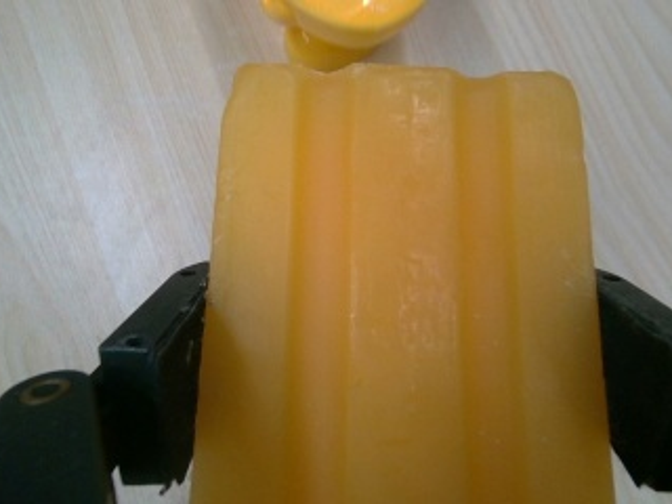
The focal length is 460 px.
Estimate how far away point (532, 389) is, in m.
0.07
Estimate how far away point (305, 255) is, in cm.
7.9
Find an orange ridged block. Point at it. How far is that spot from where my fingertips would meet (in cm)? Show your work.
Where the fingertips would meet: at (381, 278), depth ~ 11.2 cm
Orange ridged block: at (404, 376), depth ~ 7.4 cm
Ahead = object depth - fingertip depth = 7.4 - 11.2 = -3.8 cm
Right of the fingertips ~ 0.1 cm
Down from the fingertips ~ 1.4 cm
Distance = sqrt(ahead**2 + right**2 + down**2) = sqrt((-3.8)**2 + 0.1**2 + 1.4**2) = 4.1 cm
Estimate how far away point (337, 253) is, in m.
0.08
